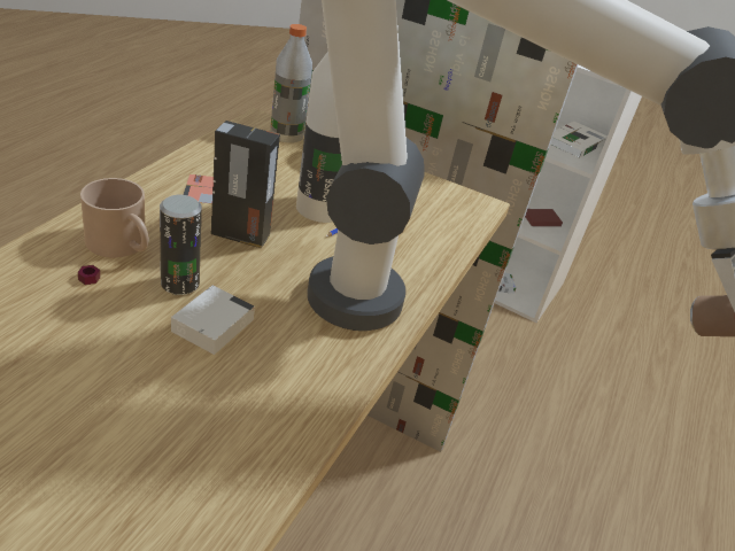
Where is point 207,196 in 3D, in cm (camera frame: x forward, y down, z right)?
(118.1, -13.1, -26.7)

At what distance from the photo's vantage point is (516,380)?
2278 millimetres

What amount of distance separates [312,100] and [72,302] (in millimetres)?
451

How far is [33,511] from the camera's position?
27.05 inches

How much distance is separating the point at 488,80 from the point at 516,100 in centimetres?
6.7

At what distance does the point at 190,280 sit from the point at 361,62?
379mm

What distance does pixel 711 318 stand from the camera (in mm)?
919

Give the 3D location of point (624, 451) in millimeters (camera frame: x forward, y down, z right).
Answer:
(2112, 515, 748)

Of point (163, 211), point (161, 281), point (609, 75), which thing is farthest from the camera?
point (161, 281)

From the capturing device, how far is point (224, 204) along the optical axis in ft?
3.483

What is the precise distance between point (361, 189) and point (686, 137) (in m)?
0.378

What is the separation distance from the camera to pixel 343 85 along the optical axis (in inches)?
31.93

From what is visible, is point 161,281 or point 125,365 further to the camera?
point 161,281

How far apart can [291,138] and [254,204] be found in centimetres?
36.6

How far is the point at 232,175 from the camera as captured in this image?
1029mm

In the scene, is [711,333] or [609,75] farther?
[711,333]

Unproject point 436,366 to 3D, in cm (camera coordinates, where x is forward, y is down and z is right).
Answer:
(184.6, 23.5, 17.8)

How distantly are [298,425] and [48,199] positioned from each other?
2.176 m

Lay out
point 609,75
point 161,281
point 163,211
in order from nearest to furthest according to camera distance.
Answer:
point 609,75, point 163,211, point 161,281

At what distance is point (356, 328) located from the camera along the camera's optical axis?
970mm

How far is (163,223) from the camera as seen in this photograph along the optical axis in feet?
2.976

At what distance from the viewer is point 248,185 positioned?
103.2cm
